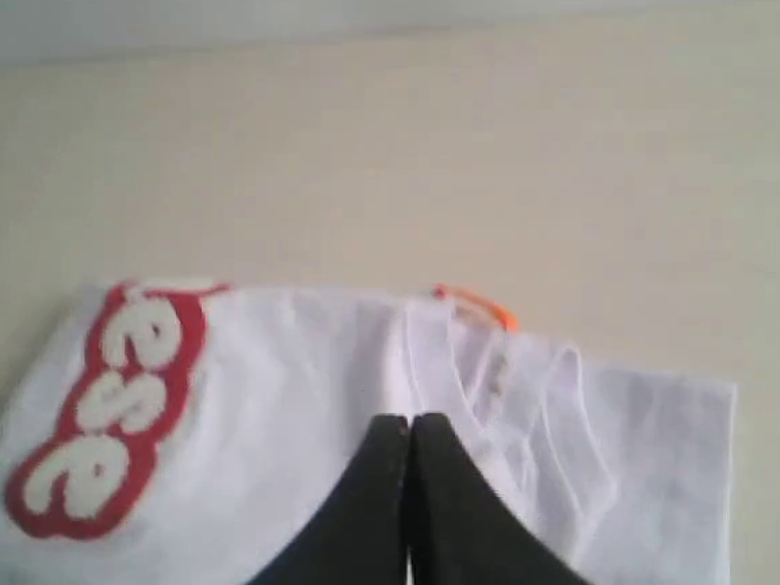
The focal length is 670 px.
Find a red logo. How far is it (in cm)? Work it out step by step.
Pixel: (75, 488)
Opposite edges: (49, 535), (180, 289)
Size in the image = √((180 - 49)² + (535 - 289)²) = 279 px
Real size ≈ 13.9 cm
Depth = focal length · real size / size in the image = 670 · 13.9 / 279 = 33.4 cm
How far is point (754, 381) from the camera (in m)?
0.301
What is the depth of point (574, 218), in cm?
39.2
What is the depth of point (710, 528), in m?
0.263
